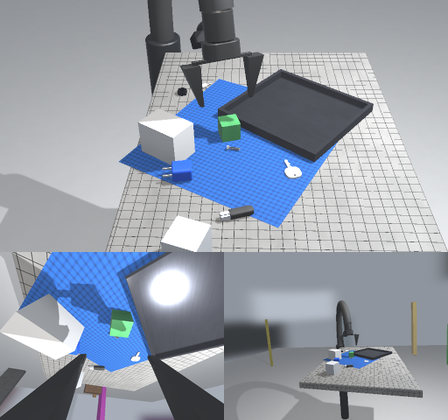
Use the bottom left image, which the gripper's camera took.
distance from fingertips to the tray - 5.8in
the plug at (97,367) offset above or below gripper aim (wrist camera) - down: 6.4in
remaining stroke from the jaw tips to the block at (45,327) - 0.6in
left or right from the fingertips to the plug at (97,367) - left
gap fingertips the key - 6.6in
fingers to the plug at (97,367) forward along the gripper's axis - 4.8in
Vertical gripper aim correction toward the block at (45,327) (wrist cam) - up
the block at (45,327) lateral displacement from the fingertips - left: 3.9in
